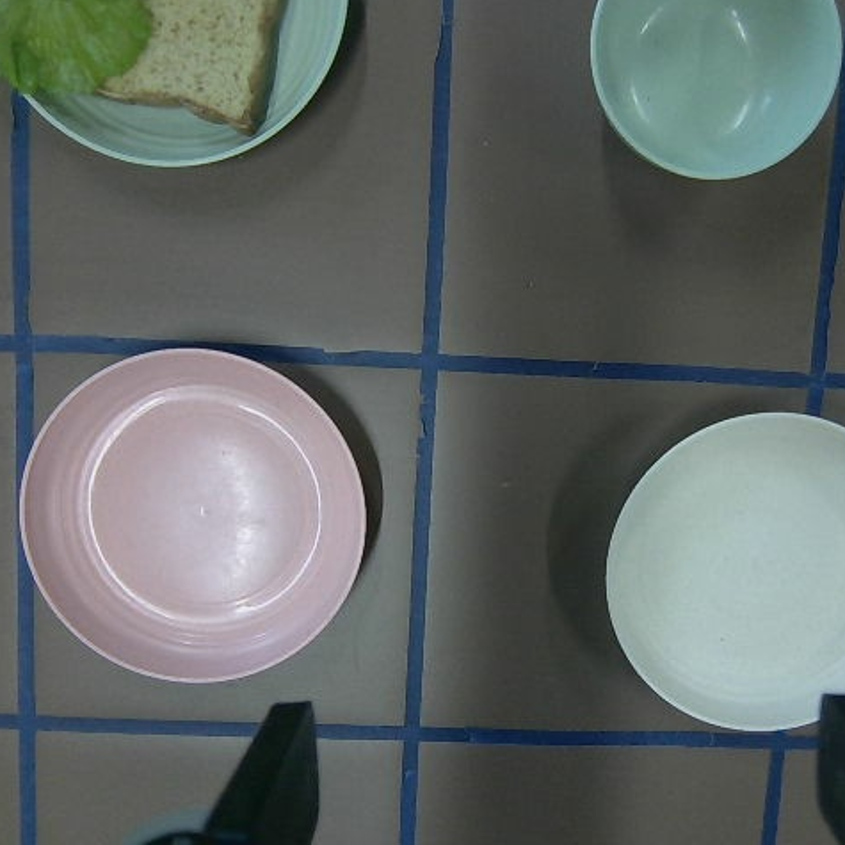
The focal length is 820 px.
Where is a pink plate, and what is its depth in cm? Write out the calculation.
Position in the image: (194, 507)
Endpoints: (71, 394), (313, 637)
Span in pixels = sqrt((313 - 71)^2 + (637 - 394)^2) = 343 px
Physical span: about 20.3 cm
Distance from the camera = focal length * physical span / span in pixels = 820 * 20.3 / 343 = 48.5 cm
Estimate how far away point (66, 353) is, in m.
0.497
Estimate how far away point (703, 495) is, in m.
0.517
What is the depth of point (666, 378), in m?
0.515
